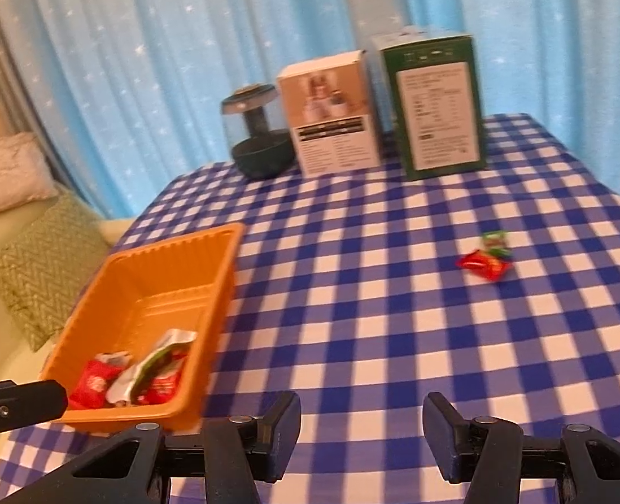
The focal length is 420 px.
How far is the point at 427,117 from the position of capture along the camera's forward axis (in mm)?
555

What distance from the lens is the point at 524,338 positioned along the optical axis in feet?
1.08

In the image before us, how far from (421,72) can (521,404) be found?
0.43 metres

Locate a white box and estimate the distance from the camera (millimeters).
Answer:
[332, 118], 660 millimeters

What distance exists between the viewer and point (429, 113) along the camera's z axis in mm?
551

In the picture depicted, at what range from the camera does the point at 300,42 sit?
0.90 m

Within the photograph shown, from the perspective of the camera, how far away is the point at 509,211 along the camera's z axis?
479mm

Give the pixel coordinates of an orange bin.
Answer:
(225, 271)

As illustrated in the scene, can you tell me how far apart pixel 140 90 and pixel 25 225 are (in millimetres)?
615

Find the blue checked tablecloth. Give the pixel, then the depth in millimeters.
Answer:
(391, 333), 383 millimeters

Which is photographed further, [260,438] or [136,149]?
[136,149]

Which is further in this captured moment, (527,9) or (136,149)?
(136,149)

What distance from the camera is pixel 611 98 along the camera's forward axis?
2.216 feet

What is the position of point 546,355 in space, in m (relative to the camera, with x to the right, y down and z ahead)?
(0.197, 0.084, 0.306)

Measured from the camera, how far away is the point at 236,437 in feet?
0.28

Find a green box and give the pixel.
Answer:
[436,101]

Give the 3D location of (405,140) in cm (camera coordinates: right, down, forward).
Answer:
(13.2, -16.0, 57.9)

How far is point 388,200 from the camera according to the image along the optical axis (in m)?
0.58

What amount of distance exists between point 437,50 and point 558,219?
10.62 inches

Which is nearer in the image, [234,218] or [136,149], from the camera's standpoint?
[234,218]

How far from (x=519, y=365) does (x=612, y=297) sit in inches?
5.07

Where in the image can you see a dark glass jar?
[258,141]
